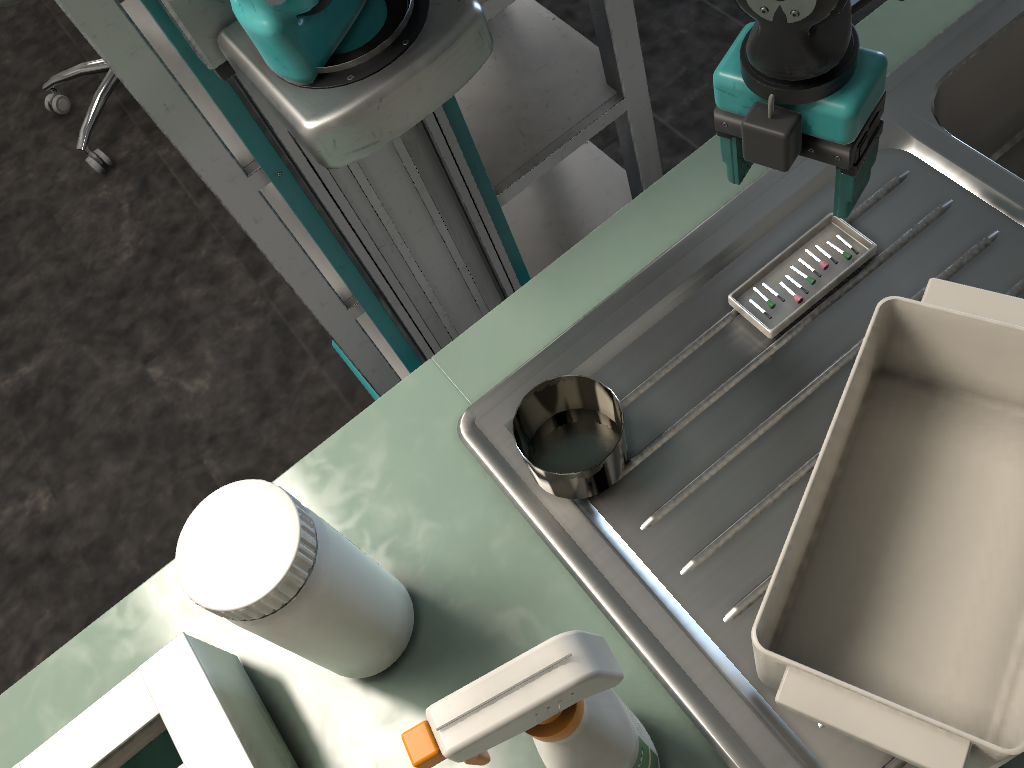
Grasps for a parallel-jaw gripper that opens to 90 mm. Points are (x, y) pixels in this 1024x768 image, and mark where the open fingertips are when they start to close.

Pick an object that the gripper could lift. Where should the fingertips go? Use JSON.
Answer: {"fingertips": [[218, 623], [304, 496]]}

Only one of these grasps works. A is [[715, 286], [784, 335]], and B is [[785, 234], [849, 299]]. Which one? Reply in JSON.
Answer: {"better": "B", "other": "off_balance"}

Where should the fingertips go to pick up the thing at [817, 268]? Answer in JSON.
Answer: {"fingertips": [[769, 253], [835, 305]]}

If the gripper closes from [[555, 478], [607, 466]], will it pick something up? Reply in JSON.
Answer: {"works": false, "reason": "too_narrow"}

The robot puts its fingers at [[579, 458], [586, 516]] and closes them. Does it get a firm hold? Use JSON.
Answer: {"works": true}

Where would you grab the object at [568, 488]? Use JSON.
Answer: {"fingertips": [[524, 483], [639, 461]]}

